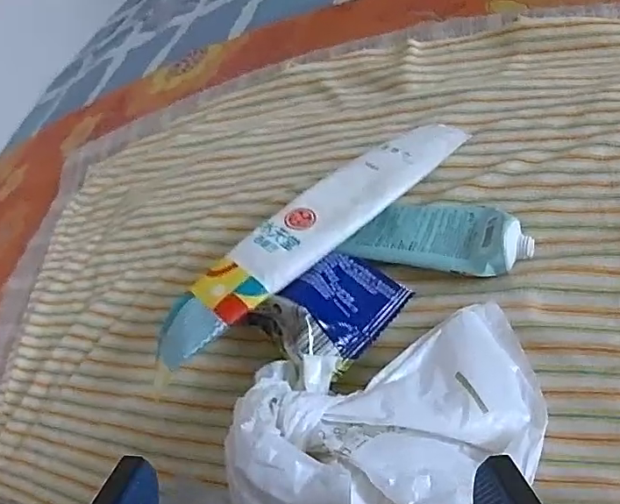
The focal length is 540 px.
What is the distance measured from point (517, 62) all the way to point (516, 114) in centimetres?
5.0

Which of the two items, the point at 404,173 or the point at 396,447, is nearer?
the point at 396,447

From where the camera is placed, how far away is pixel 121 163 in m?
0.441

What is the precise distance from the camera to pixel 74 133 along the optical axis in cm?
62.4

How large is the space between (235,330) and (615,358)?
176 mm

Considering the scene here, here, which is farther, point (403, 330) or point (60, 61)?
point (60, 61)

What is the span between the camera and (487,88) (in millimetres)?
293

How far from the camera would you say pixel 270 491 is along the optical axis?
0.452 feet

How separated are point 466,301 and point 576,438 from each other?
7.4 centimetres

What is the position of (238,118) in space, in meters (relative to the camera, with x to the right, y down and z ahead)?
(-0.052, -0.099, 0.388)

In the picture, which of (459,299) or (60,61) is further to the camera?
(60,61)

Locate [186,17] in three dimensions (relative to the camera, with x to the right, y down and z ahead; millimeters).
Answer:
(-194, -376, 787)

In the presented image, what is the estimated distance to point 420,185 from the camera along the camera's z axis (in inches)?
10.74

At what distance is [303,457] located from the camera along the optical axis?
14.2cm

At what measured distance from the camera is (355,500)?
0.457 feet

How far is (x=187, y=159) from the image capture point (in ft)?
1.269

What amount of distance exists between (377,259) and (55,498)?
0.716 ft

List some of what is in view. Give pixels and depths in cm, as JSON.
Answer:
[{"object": "teal tube", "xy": [442, 239], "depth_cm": 23.3}, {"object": "crumpled white plastic bag", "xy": [372, 467], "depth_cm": 14.0}, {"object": "long colourful packet", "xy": [328, 230], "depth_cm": 23.7}, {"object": "blue wrapper", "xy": [354, 301], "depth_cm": 23.3}]
